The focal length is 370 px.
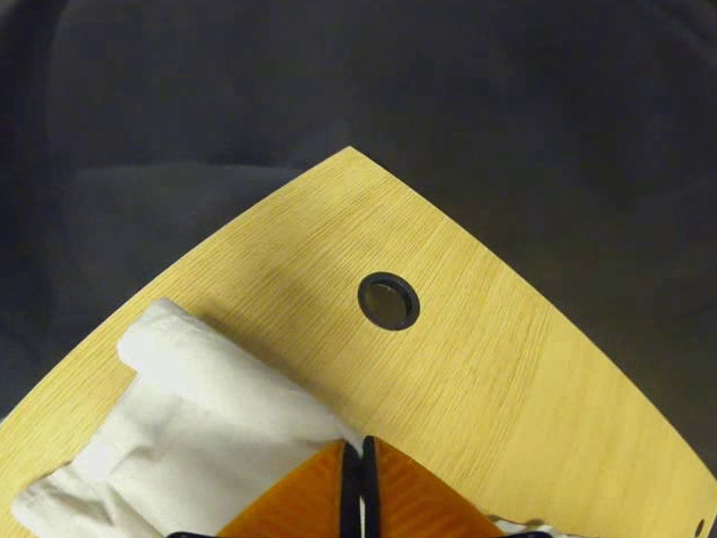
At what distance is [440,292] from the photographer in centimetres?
30.8

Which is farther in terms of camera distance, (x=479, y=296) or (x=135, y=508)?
(x=479, y=296)

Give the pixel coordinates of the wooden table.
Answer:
(498, 378)

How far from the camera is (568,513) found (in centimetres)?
23.2

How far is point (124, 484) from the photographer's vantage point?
0.142 metres

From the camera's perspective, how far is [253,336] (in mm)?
248

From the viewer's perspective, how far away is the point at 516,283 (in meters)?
0.335

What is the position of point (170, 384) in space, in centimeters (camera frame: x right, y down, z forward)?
(-10.6, 7.2, 17.5)

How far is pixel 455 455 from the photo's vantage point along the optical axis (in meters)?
0.236

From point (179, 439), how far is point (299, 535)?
0.127m

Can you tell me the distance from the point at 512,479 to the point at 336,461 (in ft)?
0.724

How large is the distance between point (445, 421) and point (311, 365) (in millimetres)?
113

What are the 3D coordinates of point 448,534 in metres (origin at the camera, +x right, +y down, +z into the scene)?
(0.023, 0.077, 0.068)

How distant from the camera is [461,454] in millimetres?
237

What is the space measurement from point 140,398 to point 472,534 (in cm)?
19.1

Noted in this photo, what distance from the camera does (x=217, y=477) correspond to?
149mm

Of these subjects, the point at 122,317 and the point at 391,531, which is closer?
the point at 391,531
